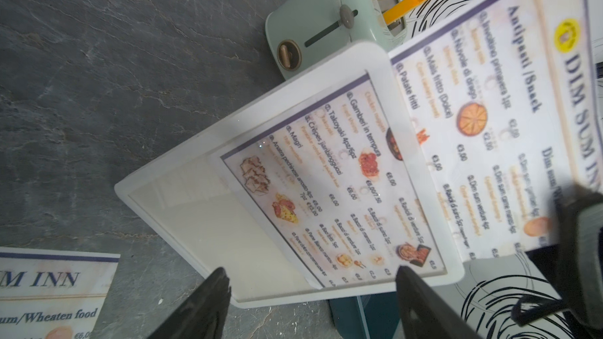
Where in the image can you see the translucent white menu holder? (Use 'NOT_FOUND' if it's out of view.)
(188, 203)
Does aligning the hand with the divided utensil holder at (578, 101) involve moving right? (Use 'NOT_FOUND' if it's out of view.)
NOT_FOUND
